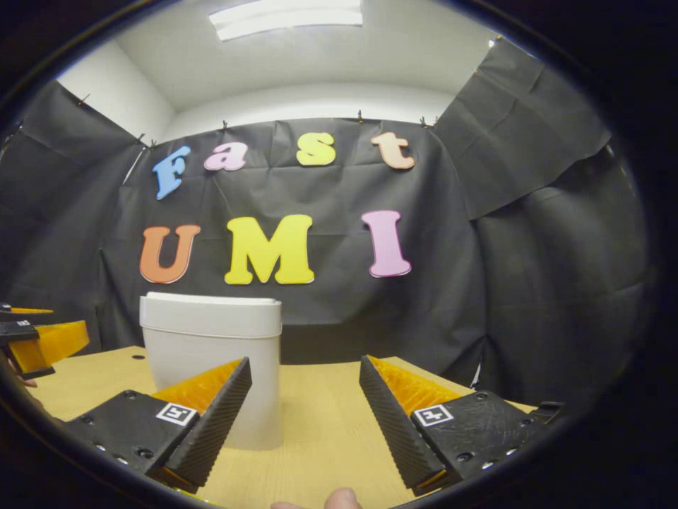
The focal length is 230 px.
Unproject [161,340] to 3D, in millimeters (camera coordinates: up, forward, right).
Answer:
(-123, 197, -220)

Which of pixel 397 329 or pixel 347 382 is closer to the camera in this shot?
pixel 347 382

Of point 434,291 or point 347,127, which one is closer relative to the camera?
point 434,291

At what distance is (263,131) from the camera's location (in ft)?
3.403

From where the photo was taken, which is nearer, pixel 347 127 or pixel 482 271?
pixel 482 271

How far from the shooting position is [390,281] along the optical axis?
2.820 feet

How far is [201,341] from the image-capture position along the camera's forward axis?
0.213 metres

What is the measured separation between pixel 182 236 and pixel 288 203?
518 millimetres

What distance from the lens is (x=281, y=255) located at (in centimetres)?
86.4

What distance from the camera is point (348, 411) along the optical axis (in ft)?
1.297

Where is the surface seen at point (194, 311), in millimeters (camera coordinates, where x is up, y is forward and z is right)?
(-77, 219, -170)

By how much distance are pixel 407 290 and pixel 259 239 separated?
25.16 inches

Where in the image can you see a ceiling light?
(287,20)

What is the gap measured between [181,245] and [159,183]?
51.1 centimetres

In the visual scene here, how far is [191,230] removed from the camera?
2.777 feet

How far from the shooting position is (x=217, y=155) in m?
0.973

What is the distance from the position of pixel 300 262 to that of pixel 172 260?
0.584 m

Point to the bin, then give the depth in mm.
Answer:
[211, 353], 214 mm

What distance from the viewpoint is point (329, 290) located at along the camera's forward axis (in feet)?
2.767
